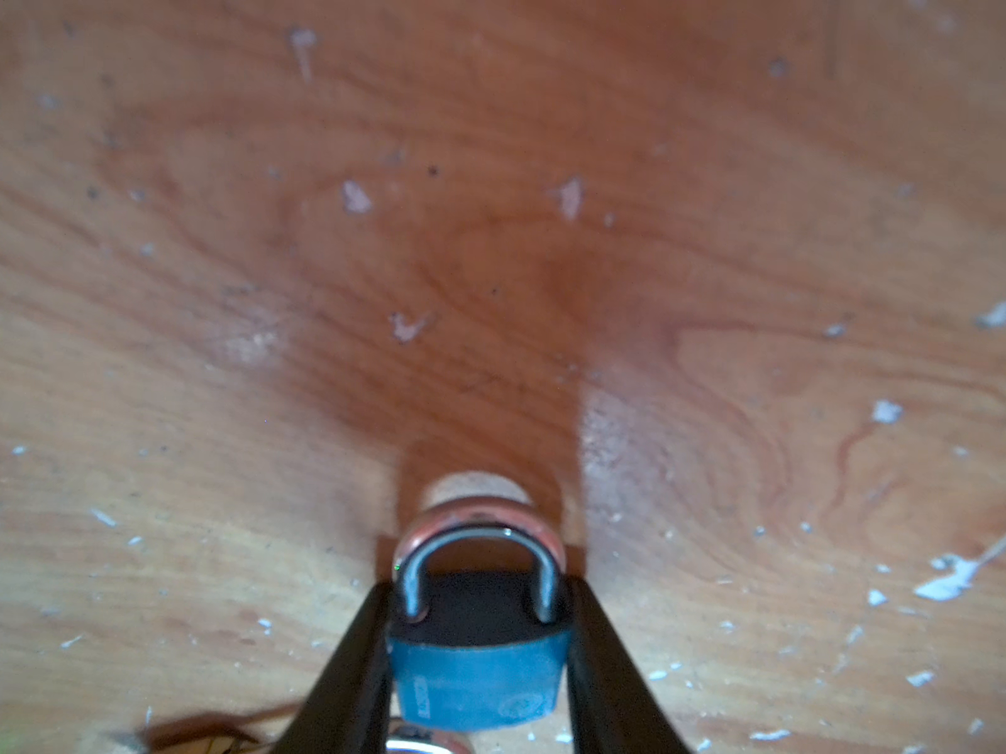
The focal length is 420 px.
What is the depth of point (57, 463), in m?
0.077
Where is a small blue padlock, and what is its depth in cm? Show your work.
Location: (480, 626)
Endpoints: (387, 638), (570, 615)
Span in pixels = sqrt((570 - 387)^2 + (638 - 615)^2) = 184 px
Real span: about 3.5 cm
Depth = focal length * real span / span in pixels = 420 * 3.5 / 184 = 8.0 cm
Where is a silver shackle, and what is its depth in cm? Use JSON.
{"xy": [412, 601], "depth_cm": 7.9}
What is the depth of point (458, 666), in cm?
7.7
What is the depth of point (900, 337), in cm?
6.4
